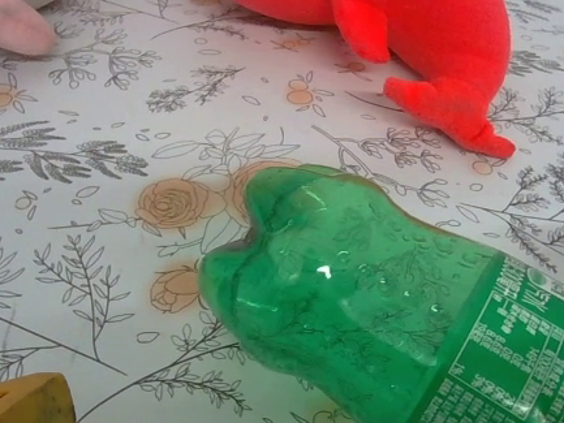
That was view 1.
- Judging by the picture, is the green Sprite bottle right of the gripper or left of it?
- right
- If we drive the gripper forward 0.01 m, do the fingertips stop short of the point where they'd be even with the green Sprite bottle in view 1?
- yes
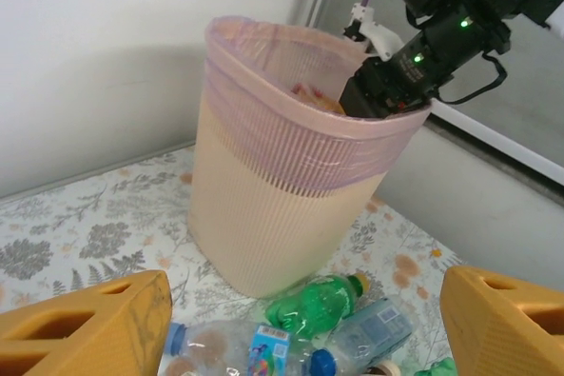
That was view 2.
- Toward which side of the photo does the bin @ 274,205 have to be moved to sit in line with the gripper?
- right
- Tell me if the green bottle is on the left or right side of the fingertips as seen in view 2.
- right
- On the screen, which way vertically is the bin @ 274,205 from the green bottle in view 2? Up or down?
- up
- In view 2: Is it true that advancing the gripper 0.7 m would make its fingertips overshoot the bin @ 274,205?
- yes
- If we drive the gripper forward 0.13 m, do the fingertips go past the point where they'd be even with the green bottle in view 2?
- no
